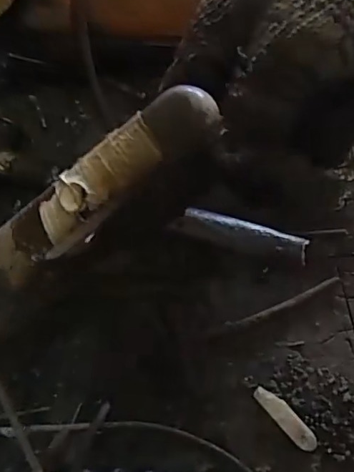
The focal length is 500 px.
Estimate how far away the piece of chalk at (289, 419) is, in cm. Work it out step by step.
Endpoints: (257, 387), (314, 449)
Physical size ≈ 5.3 cm
Apparent size = √((314 − 257)² + (449 − 387)²) = 84 px
Depth = focal length × physical size / apparent size = 500 × 5.3 / 84 = 31.5 cm
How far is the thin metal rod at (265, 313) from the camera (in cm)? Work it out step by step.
Endpoints: (206, 338), (337, 282)
Physical size ≈ 9.3 cm
Apparent size = √((337 − 206)² + (338 − 282)²) = 142 px
Depth = focal length × physical size / apparent size = 500 × 9.3 / 142 = 32.7 cm
